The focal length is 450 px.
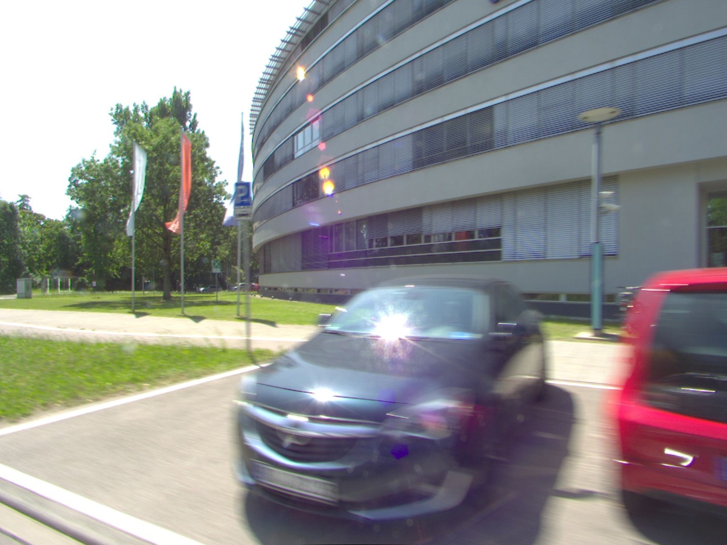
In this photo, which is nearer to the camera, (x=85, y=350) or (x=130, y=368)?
(x=130, y=368)

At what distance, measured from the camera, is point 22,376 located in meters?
6.19

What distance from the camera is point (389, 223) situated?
23.2m

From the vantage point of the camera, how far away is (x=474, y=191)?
18.3 m

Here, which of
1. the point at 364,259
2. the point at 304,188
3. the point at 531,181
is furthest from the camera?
the point at 304,188

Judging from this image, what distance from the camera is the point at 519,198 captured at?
58.1ft

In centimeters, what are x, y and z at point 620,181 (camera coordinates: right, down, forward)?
(858, -290, 1511)

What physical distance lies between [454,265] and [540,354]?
49.2 feet

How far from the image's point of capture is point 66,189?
1016 inches

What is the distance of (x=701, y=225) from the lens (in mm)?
14651

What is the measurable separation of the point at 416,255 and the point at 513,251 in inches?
201

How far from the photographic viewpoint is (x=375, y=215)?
76.2ft

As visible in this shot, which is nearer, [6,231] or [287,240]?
[287,240]

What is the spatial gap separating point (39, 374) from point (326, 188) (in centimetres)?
2204

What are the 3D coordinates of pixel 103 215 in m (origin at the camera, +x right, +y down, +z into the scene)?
(-15.16, -3.23, 25.78)

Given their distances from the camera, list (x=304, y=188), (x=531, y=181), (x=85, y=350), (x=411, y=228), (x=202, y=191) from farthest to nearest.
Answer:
(x=304, y=188), (x=202, y=191), (x=411, y=228), (x=531, y=181), (x=85, y=350)

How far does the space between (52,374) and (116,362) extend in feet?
3.16

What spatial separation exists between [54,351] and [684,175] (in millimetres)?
17245

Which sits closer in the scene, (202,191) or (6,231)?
(202,191)

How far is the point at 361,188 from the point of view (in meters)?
24.0

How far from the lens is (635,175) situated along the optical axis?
14852mm

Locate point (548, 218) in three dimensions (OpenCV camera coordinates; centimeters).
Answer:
(689, -195, 1683)

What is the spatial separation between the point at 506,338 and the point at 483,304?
1.48ft
